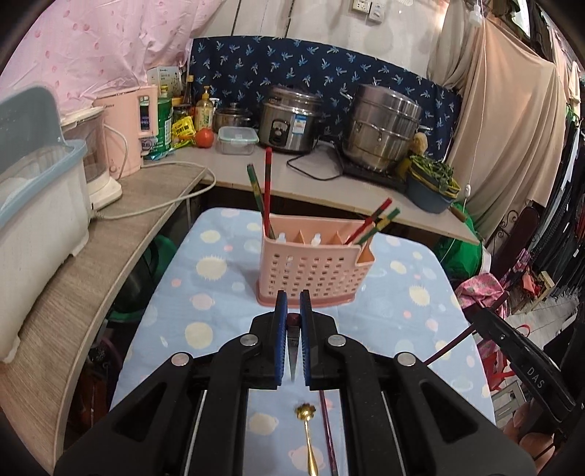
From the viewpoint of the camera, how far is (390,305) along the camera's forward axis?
41.0cm

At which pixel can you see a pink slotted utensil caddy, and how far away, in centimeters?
(311, 271), 32.6 centimeters

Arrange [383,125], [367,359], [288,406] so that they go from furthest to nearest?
[383,125], [288,406], [367,359]

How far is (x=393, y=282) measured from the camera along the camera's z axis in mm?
465

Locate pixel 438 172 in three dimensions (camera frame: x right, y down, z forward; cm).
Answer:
(51.7, -23.2, 65.5)

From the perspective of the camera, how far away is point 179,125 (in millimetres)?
753

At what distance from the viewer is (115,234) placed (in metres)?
0.326

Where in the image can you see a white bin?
[37,220]

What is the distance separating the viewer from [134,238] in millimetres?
332

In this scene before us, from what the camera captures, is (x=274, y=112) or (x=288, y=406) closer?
(x=288, y=406)

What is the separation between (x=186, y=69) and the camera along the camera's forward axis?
82.1 centimetres

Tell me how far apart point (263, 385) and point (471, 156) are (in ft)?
4.219

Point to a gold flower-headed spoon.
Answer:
(307, 432)

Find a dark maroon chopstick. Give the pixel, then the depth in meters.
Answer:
(293, 322), 0.112 meters

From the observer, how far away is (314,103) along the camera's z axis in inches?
29.85

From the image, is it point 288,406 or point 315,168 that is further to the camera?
point 315,168

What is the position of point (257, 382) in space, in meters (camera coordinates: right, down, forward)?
(-0.013, 0.050, 0.066)

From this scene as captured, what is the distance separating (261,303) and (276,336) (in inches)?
11.78

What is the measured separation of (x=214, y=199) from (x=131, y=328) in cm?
47.5

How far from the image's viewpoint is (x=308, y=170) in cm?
77.2

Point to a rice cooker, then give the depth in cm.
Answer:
[289,121], 75.5 cm

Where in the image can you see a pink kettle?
[128, 128]

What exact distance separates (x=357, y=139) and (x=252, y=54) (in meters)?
0.668
